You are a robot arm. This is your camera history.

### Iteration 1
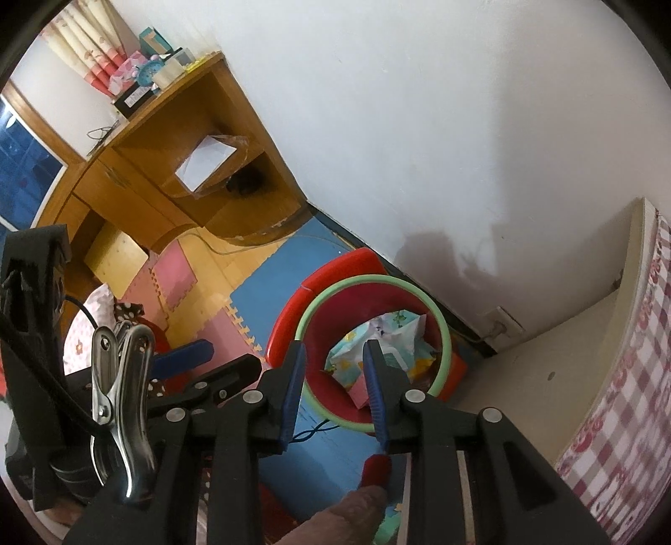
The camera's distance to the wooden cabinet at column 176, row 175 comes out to 866 millimeters.
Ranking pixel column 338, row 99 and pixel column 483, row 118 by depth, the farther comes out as pixel column 338, row 99.
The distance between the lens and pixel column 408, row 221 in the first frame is 498 millimeters.

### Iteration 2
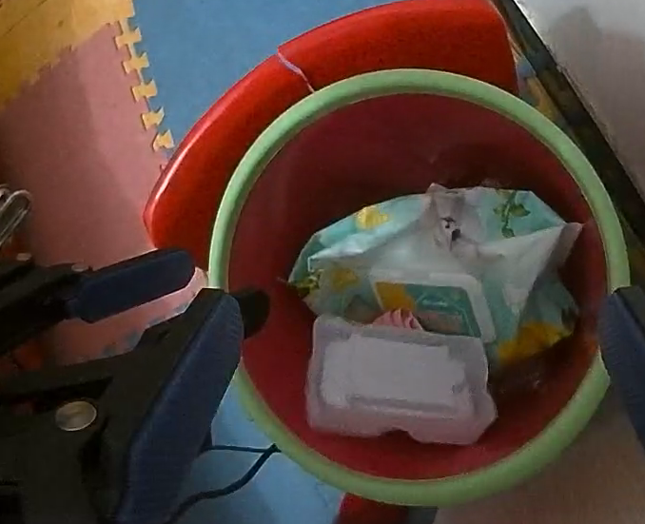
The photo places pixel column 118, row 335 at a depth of 951 millimeters.
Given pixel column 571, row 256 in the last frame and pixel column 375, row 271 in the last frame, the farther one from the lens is pixel column 375, row 271 in the last frame.

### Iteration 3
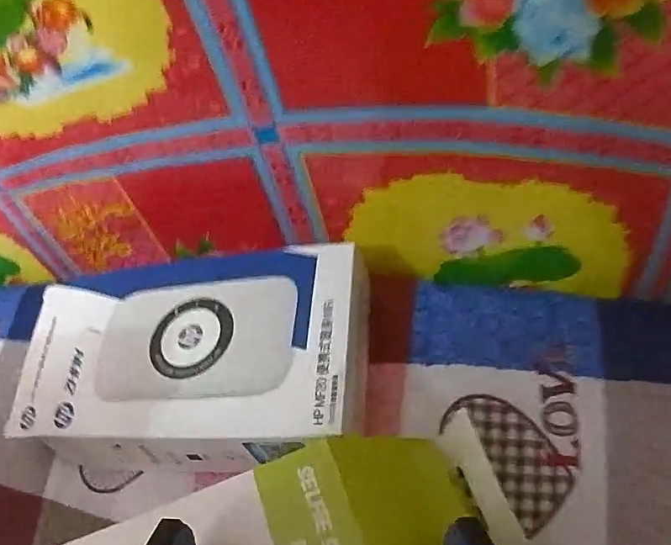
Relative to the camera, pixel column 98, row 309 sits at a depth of 199 millimeters.
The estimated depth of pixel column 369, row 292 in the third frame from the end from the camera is 451 millimeters.
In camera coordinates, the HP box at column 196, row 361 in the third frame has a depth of 172 millimeters.
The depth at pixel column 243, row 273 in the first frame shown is 1135 millimeters.
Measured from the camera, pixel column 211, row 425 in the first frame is 66 millimeters away.
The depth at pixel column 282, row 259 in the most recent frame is 193 millimeters.
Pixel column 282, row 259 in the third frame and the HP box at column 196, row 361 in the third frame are 50 millimeters apart.
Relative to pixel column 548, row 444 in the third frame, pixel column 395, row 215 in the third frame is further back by 38 millimeters.
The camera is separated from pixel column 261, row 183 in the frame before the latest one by 366 millimeters.
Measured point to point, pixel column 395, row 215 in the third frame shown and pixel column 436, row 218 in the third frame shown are 16 millimeters apart.
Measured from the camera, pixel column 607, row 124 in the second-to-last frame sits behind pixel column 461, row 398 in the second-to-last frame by 181 millimeters.
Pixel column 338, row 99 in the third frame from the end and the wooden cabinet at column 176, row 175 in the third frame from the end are 859 millimeters apart.
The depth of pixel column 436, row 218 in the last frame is 190 millimeters.
